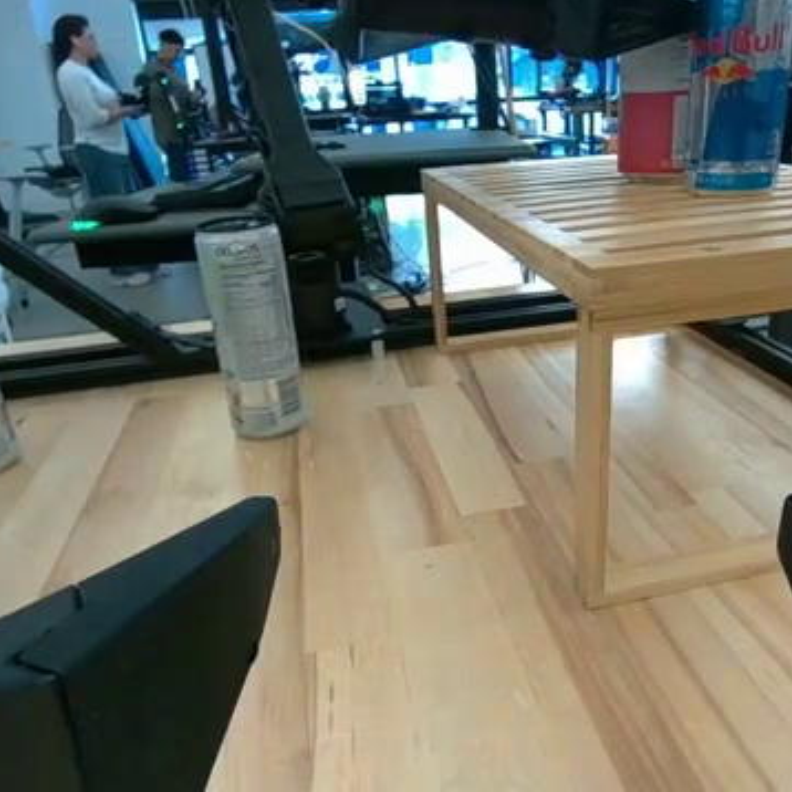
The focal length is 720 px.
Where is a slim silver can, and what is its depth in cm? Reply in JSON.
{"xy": [237, 242], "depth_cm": 47.7}
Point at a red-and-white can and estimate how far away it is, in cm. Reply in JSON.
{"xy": [655, 69], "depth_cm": 44.6}
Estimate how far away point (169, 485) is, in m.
0.481
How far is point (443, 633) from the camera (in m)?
0.338
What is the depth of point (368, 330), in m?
0.696
